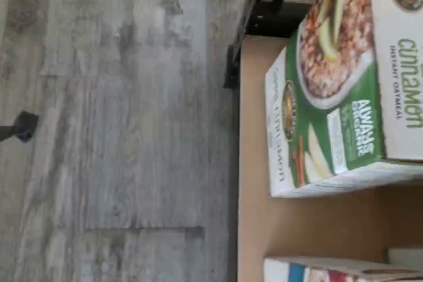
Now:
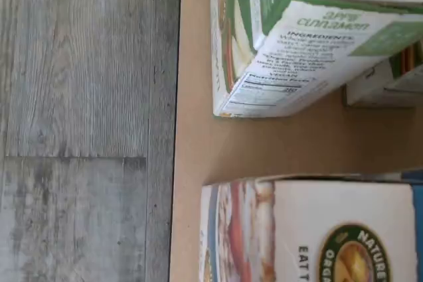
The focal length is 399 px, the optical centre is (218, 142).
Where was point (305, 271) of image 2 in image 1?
out of view
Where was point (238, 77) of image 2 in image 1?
[311, 182]
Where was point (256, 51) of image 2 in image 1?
[336, 174]
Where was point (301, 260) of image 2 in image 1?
out of view
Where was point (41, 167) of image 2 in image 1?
[115, 238]
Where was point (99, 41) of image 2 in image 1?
[164, 128]
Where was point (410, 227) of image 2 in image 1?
out of view
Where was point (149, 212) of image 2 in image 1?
[207, 277]
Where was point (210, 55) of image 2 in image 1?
[265, 146]
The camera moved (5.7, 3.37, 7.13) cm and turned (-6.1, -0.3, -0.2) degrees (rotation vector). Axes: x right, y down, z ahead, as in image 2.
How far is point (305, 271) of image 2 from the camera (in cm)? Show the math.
Same point in image 1: out of view, so can't triangulate
Depth ≈ 11.3 cm
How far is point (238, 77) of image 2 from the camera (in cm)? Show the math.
Same point in image 1: (311, 182)
Lens distortion: small
Corrected for the turn = (311, 182) rotated by (6.1, 0.3, 0.2) degrees = (313, 140)
Parallax in x = 313 - 238 = 75 px
Pixels from centre = 313 - 218 = 95 px
Depth = (focal length × move right - pixels from centre × move ahead) / parallax = (399 × 5.7 - 95 × 7.13) / 75 = (2274.3 - 677.35) / 75 = 1596.95 / 75 = 21.3 cm
